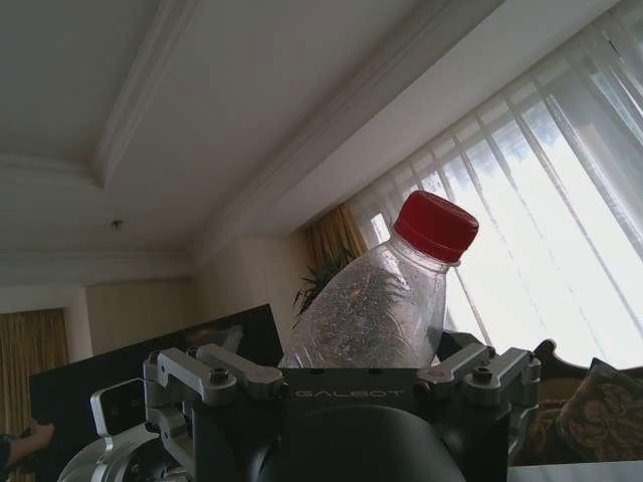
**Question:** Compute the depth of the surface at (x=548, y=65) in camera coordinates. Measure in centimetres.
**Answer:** Around 227.1 cm

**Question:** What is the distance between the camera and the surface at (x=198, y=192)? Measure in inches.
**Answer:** Around 107.5 in

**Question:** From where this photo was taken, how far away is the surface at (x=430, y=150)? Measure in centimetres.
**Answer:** Around 281.6 cm

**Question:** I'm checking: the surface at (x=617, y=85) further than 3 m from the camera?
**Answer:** No

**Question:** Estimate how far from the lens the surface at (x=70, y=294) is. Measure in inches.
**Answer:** Around 122.1 in

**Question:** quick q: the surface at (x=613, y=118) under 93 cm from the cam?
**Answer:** No

